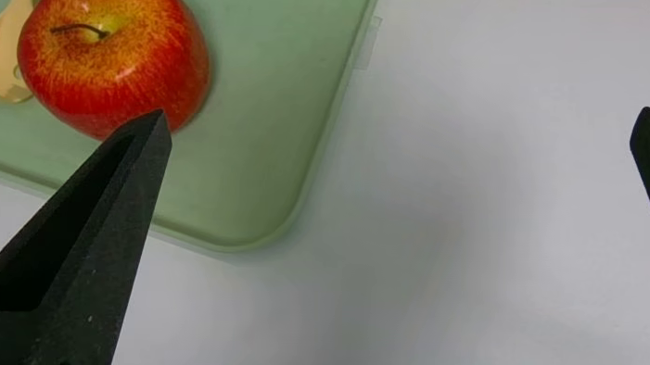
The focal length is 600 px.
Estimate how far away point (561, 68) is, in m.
0.294
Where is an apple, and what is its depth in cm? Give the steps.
Pixel: (113, 60)
Endpoints: (18, 62), (203, 39)
Size in pixels = sqrt((203 - 18)^2 + (62 - 39)^2) = 186 px
Physical size ≈ 7.7 cm
Depth = focal length * physical size / size in pixels = 600 * 7.7 / 186 = 24.8 cm
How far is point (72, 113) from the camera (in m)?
0.253
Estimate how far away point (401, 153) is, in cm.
29.1
